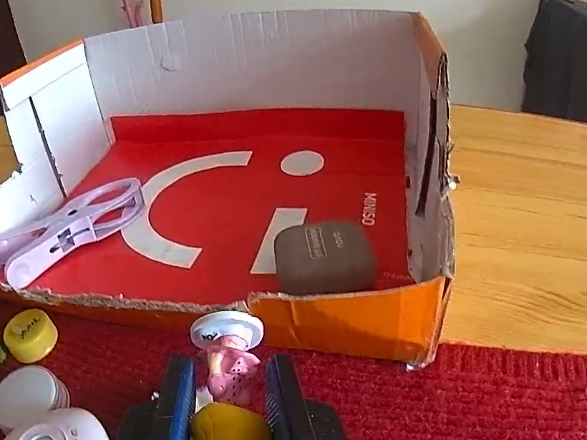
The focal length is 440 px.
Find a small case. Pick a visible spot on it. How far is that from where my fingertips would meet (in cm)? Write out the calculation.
Where the fingertips would meet: at (231, 377), depth ~ 12.9 cm
Small case: at (324, 257), depth ~ 20.3 cm
Ahead = object depth - fingertip depth = 20.3 - 12.9 = 7.4 cm
Right of the fingertips ~ 4.4 cm
Down from the fingertips ~ -3.5 cm
Distance = sqrt(ahead**2 + right**2 + down**2) = sqrt(7.4**2 + 4.4**2 + (-3.5)**2) = 9.3 cm
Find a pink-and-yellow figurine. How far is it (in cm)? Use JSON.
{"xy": [233, 408], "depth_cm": 10.2}
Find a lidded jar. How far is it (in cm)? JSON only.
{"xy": [27, 393], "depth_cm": 18.6}
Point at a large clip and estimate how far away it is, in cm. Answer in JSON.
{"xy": [74, 232], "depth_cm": 26.8}
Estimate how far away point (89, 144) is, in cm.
36.6
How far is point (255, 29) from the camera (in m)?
0.301
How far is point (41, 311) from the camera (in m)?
0.228
